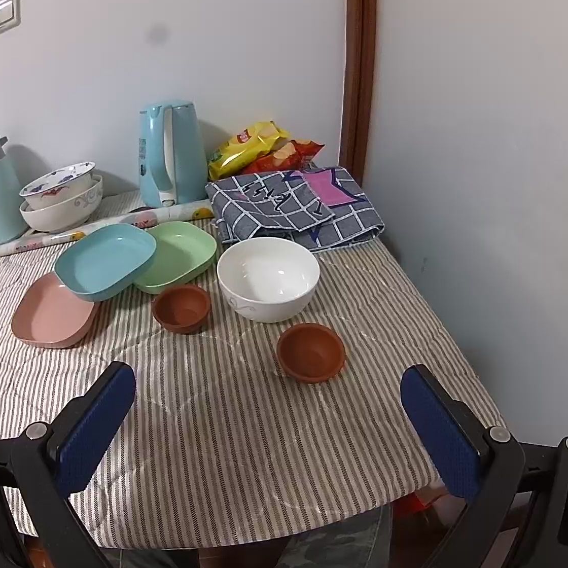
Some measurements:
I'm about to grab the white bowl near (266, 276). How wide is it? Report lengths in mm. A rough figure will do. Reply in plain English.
About 117 millimetres, judging by the image.

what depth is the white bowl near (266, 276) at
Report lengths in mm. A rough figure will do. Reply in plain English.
The camera is 411 millimetres from the white bowl near (266, 276).

